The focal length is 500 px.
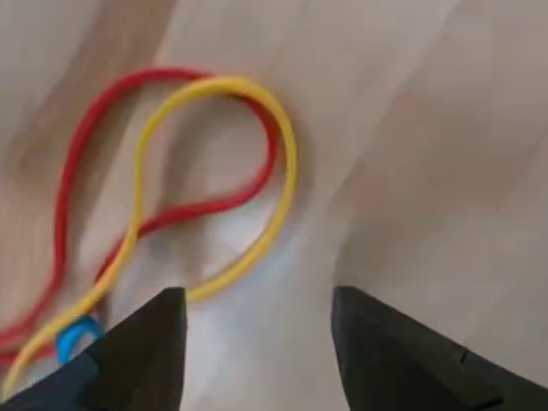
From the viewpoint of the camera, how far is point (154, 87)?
9.4cm

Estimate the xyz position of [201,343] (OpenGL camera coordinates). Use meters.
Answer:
(-0.018, -0.033, -0.118)

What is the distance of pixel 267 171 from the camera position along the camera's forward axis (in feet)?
0.33

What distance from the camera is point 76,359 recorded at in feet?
0.22

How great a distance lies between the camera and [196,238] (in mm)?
107

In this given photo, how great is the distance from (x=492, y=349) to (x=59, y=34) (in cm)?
11.2

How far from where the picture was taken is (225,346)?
0.12 metres

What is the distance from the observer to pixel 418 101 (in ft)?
0.31

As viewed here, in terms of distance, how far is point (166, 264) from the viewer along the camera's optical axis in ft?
0.36

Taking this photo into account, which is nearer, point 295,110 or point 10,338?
point 295,110

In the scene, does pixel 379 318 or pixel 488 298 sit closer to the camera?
pixel 379 318

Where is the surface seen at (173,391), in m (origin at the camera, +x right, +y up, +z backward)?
(-0.018, -0.032, -0.085)

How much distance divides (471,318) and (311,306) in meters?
0.04

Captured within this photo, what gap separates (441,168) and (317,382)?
59mm

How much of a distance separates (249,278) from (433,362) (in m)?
0.05

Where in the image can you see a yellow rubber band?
(233,174)

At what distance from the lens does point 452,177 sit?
0.330 feet
